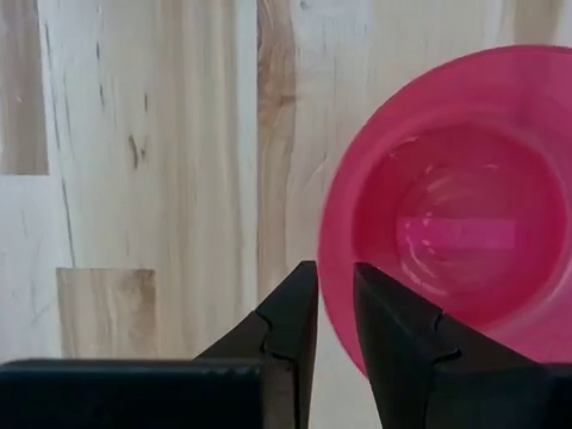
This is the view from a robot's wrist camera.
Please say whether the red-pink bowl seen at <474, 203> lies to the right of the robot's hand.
Yes
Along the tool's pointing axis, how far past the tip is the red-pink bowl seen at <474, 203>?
0.057 m
